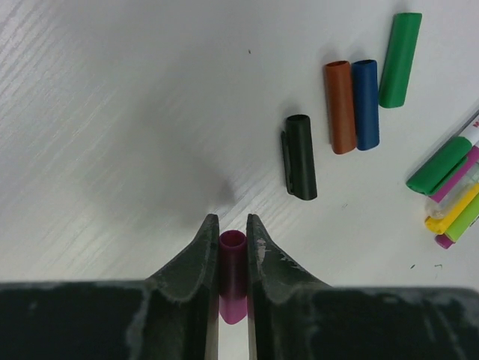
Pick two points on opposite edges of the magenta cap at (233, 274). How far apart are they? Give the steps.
True size ≈ 3.8 cm
Opposite edges: (233, 229), (233, 324)
Size in the image = 324 − 229 = 95 px
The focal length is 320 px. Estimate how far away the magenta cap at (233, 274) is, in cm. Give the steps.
Depth = focal length × true size / size in the image = 320 × 3.8 / 95 = 12.8 cm
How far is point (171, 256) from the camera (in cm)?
15.5
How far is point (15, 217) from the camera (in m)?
0.12
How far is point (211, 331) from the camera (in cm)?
8.3
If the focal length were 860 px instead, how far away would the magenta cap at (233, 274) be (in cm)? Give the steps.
Depth = focal length × true size / size in the image = 860 × 3.8 / 95 = 34.4 cm
